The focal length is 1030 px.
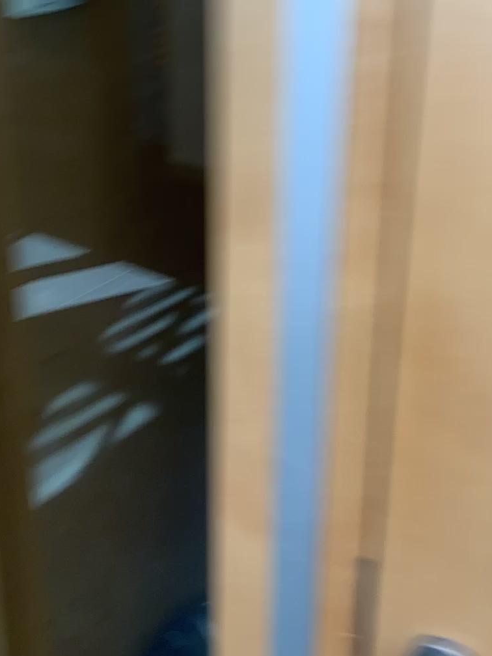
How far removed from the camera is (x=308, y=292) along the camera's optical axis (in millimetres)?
631

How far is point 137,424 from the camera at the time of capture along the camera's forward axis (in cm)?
149

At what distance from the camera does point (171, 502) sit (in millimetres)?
1619

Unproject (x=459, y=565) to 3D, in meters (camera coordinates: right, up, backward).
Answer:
(0.13, -0.14, -0.64)

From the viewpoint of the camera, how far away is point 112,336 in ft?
3.87

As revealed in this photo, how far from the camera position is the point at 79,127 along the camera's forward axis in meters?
1.21

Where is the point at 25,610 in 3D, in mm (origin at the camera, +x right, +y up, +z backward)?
(-282, -358, -1379)

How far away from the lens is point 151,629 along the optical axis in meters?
1.69

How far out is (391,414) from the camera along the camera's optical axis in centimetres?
63

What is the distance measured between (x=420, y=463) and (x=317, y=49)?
0.25m

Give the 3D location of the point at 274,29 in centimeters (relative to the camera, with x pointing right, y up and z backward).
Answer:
(2, 17, -58)

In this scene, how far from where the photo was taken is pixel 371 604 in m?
0.70

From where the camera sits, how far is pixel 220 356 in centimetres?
75
